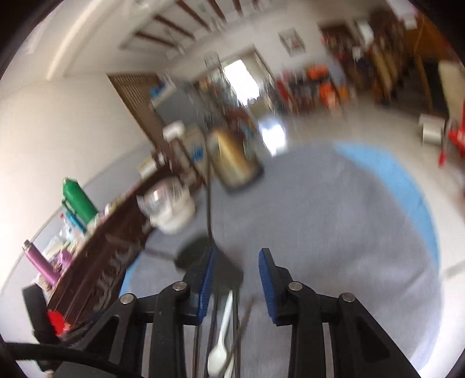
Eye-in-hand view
[request] Is the sign of range_to(the white spoon @ <218, 355>) minus range_to(the brass-coloured kettle @ <236, 166>) negative or positive?
[reply] negative
[request] Does the white spoon @ <218, 355> fail to be farther from the lens than the brass-coloured kettle @ <236, 166>?
[reply] yes
